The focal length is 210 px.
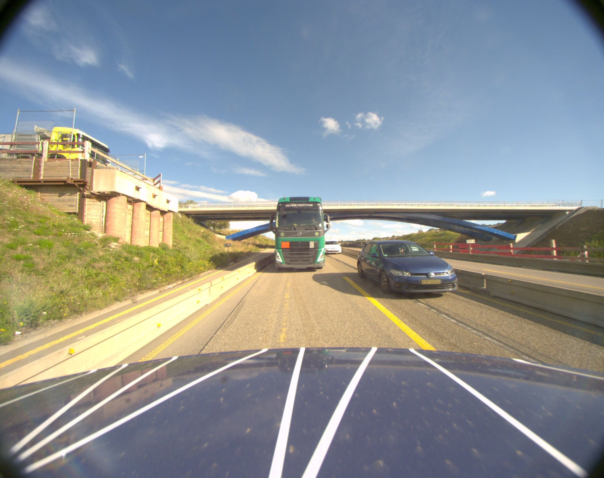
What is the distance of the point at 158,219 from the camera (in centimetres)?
1557

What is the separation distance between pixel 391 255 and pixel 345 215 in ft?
115

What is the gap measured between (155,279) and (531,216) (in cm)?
6649

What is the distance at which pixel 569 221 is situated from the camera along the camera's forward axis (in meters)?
38.8

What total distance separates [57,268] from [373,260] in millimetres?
11316

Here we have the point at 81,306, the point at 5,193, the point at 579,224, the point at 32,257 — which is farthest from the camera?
the point at 579,224

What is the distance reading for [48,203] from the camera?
37.7 feet

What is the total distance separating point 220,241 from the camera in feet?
90.3

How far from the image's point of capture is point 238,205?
40.0m

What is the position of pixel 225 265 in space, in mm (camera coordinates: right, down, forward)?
(-4868, 1529, 13360)

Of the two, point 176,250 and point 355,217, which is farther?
point 355,217

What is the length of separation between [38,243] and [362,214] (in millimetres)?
41281

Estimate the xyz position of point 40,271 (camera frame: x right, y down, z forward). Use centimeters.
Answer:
(-912, 103, 737)

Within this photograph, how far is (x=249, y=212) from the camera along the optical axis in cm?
4125

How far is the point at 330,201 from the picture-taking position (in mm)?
39722

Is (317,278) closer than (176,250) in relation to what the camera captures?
Yes

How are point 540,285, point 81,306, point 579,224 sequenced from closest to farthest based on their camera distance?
point 81,306 → point 540,285 → point 579,224

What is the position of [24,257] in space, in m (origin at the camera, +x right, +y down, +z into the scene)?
(-9.76, 0.55, 7.43)

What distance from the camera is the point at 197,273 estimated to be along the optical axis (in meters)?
9.80

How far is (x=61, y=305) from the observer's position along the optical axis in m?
4.66

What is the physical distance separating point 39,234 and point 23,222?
111 centimetres

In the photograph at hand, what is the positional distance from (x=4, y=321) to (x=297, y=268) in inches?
313

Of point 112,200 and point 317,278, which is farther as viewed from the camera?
point 112,200
